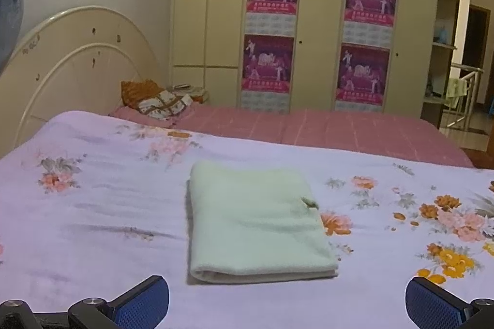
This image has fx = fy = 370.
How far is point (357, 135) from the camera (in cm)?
189.0
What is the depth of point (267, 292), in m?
0.42
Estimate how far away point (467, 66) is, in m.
4.47
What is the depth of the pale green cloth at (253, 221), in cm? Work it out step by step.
Real size ≈ 18.1 cm
Edge pixels: (193, 222), (321, 221)
Size in the image = sqrt((321 - 193)^2 + (222 - 221)^2) = 128 px
Depth = focal length * real size / size in the image = 370 * 18.1 / 128 = 52.3 cm
